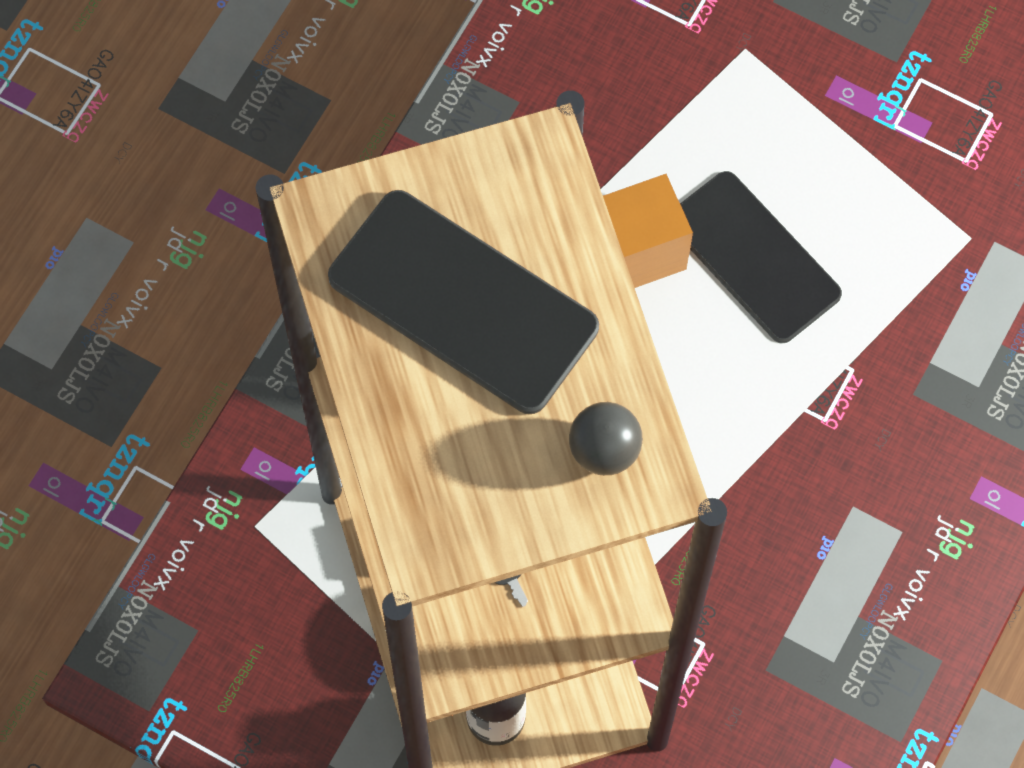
The distance between the camera and the ball at (x=605, y=438) comes out to one hundred fifty-seven centimetres.
Looking through the camera, the spot at pixel (x=440, y=317) is about one hundred sixty-three centimetres away.
Between the phone at (x=464, y=301) and the ball at (x=605, y=438), the distance is thirteen centimetres.
The distance between the lens and the phone at (x=464, y=301) is one hundred sixty-three centimetres.
Relative to the camera, the spot at pixel (x=443, y=130) sits at a depth of two hundred thirty-seven centimetres.
The spot at pixel (x=434, y=155) and the spot at pixel (x=566, y=118) sit about eight centimetres from each other.
Of the spot at pixel (x=671, y=545) and the spot at pixel (x=434, y=155), the one with the larger depth is the spot at pixel (x=671, y=545).
The estimated depth of the spot at pixel (x=753, y=213) from the camera is two hundred thirty-three centimetres.
